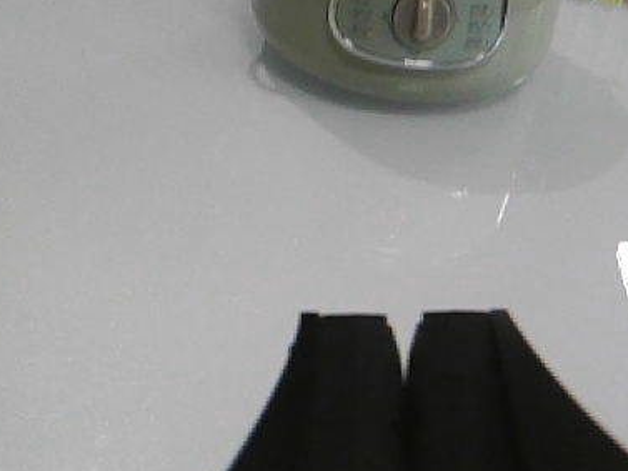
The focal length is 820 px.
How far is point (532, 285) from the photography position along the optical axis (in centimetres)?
46.2

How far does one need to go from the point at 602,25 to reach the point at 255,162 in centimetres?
41.8

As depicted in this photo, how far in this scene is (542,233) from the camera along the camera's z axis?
50.2 centimetres

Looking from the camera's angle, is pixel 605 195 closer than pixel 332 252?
No

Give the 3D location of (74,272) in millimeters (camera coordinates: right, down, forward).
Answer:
(-125, 18, 454)

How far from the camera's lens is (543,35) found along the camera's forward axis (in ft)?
1.968

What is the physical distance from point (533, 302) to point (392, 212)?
4.21 inches

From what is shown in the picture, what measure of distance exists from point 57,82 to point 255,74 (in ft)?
0.465

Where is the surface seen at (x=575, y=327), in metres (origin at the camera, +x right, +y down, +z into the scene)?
(0.141, 0.050, 0.438)

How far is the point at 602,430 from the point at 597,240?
43.7cm

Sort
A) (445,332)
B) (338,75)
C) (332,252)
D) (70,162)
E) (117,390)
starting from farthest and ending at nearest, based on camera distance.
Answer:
(338,75) > (70,162) > (332,252) > (117,390) > (445,332)

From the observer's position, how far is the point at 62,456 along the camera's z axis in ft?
1.209

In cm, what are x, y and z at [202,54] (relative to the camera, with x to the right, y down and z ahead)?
(-8.9, -14.4, 65.3)

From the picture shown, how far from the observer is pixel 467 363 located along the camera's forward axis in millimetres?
106

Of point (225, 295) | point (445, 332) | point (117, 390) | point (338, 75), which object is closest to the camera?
point (445, 332)

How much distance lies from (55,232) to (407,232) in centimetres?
19.9

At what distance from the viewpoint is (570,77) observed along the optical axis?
0.675m

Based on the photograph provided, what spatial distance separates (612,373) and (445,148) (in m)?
0.213

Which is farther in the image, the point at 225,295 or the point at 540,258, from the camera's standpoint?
the point at 540,258

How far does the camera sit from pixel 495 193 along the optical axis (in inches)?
21.01

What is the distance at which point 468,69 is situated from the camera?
56.6cm

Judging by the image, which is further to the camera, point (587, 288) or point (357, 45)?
point (357, 45)

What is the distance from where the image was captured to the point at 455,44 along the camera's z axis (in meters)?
0.545
